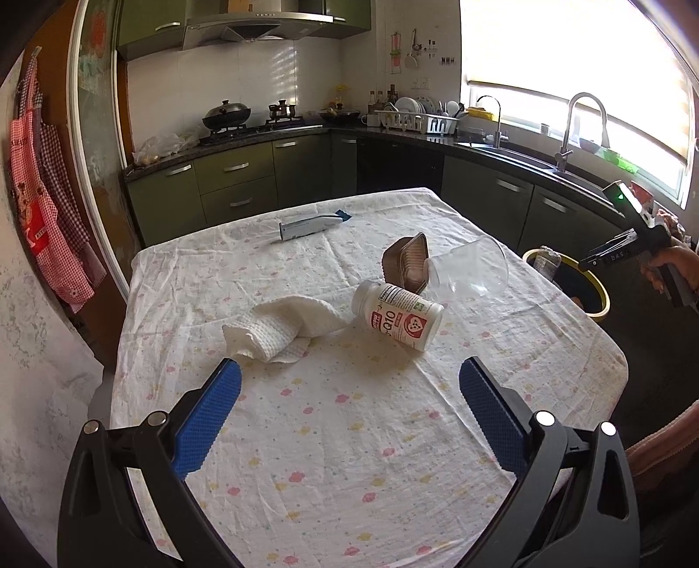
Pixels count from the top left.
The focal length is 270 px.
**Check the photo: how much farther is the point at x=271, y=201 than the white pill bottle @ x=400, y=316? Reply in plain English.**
Looks like 1.298 m.

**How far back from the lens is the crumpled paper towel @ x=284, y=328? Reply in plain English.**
Close to 0.240 m.

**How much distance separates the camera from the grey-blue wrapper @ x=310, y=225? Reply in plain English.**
Its depth is about 0.426 m.

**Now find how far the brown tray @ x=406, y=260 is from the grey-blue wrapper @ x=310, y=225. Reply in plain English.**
They're about 0.203 m apart.

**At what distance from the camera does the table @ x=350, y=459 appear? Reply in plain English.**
Its depth is about 0.168 m.

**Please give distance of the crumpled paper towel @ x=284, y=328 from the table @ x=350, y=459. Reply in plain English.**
Looks like 0.129 m.

